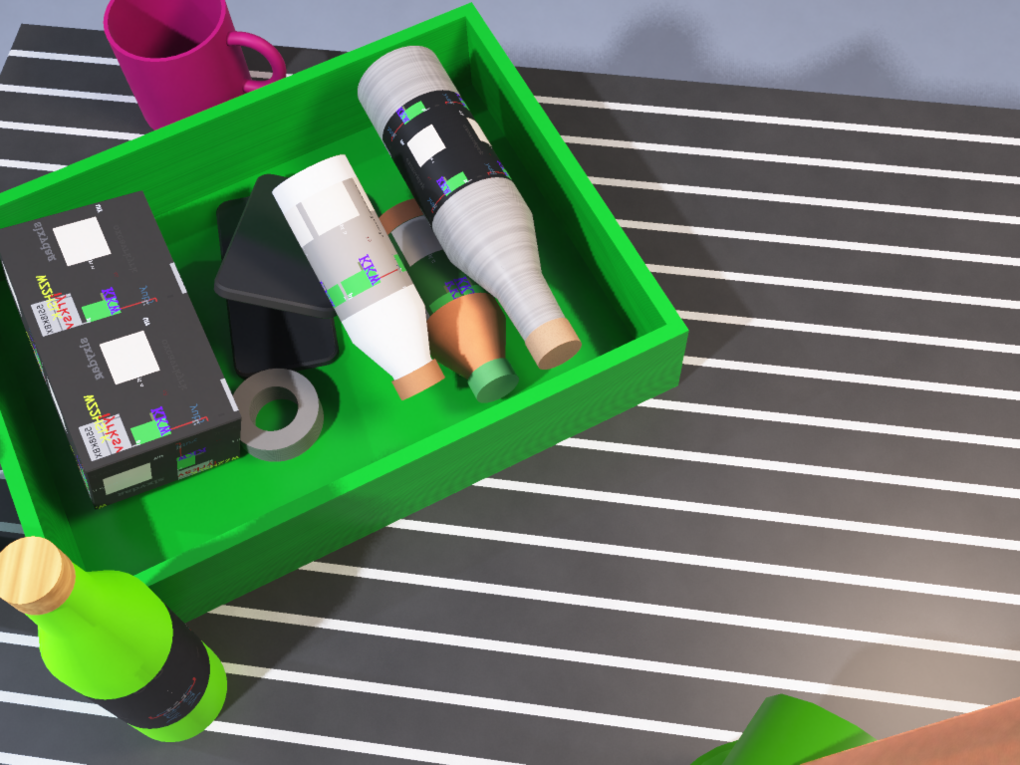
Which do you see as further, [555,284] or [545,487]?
[555,284]

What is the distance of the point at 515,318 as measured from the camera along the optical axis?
2.454ft

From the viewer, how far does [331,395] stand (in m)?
0.81

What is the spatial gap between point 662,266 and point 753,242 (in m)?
0.07

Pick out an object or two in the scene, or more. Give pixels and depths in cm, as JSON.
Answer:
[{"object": "mug", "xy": [187, 72], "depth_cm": 85.1}, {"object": "bottle", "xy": [452, 307], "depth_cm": 77.6}]

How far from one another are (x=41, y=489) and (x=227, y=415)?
0.13 meters

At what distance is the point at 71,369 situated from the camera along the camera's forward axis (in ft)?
2.37

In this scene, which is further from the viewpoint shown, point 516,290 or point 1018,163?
point 1018,163

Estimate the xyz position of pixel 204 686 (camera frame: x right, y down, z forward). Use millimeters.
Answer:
(-171, 170, 688)

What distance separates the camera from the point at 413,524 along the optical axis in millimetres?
773

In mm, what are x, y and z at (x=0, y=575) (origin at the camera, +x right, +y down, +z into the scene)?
(-218, 82, 524)

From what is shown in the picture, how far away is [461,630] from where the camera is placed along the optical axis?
29.19 inches

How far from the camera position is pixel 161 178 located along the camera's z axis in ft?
2.80

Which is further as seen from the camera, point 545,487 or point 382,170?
point 382,170

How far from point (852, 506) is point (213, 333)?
1.431 ft

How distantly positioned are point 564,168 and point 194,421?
0.937 feet

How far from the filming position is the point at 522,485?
30.79 inches

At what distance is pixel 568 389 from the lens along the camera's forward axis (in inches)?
28.80
